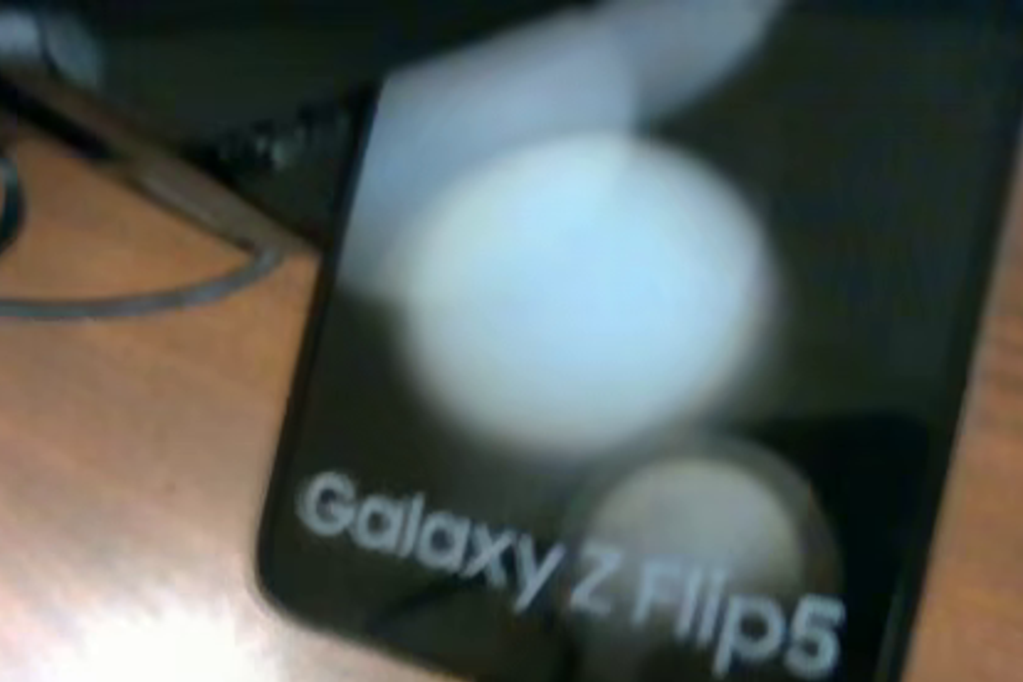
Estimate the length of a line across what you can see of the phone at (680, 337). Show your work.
Actual size ≈ 7.0 cm
Edge pixels: (332, 258), (961, 401)
Size in the image = √((961 - 332)² + (401 - 258)²) = 645 px
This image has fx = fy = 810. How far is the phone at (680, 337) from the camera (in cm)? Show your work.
Distance = focal length · actual size / size in the image = 810 · 7.0 / 645 = 8.8 cm
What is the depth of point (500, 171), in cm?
9.3
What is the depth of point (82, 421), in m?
0.447
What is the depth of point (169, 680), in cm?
36.2
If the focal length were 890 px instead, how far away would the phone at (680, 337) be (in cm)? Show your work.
Distance = focal length · actual size / size in the image = 890 · 7.0 / 645 = 9.7 cm
